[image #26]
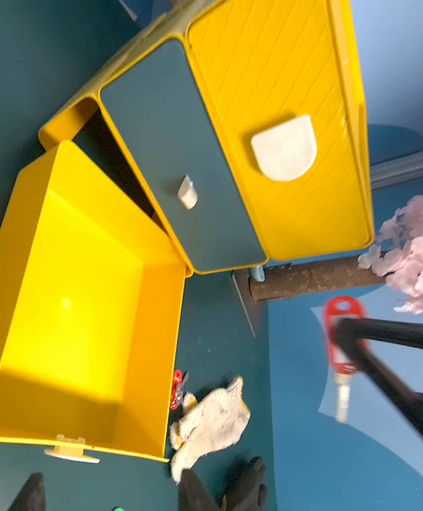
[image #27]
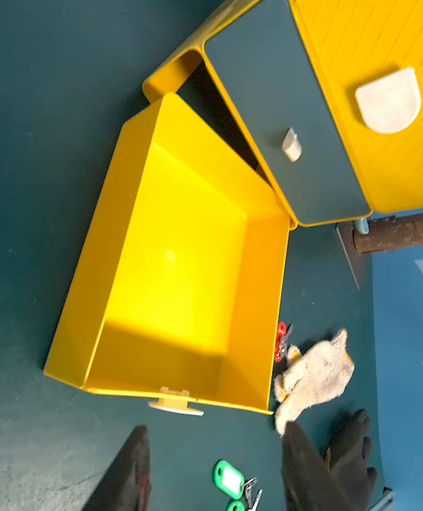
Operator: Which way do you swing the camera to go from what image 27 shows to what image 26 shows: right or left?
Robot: right
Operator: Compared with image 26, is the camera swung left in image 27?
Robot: yes
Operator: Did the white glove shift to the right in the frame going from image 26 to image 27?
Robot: yes
